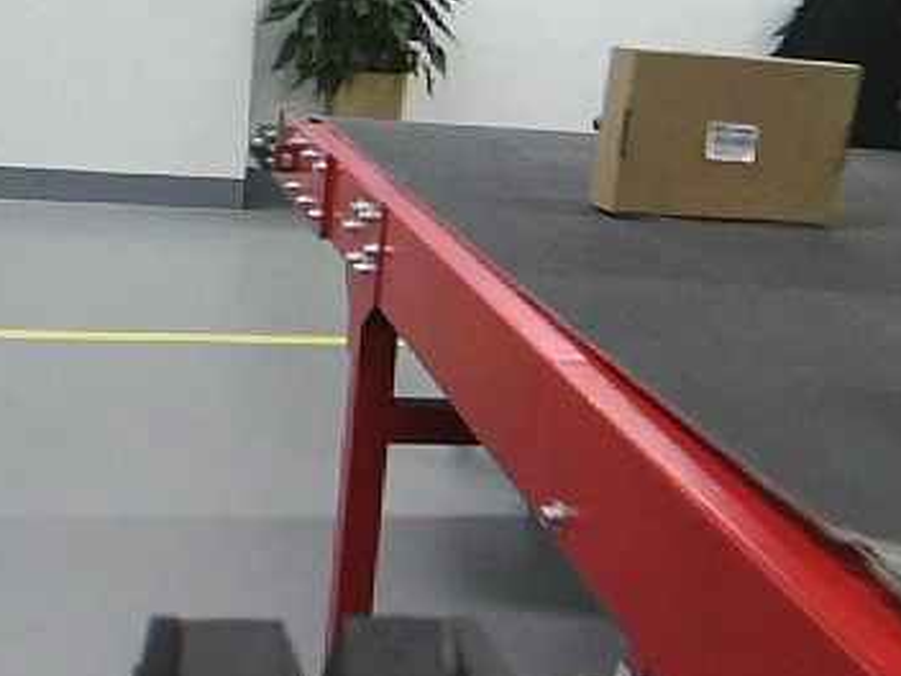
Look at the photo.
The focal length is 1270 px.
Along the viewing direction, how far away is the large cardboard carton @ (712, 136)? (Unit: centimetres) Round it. Roughly 102 centimetres.
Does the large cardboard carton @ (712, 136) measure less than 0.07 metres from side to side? No.
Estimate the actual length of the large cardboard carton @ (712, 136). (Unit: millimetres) Roughly 195 millimetres.
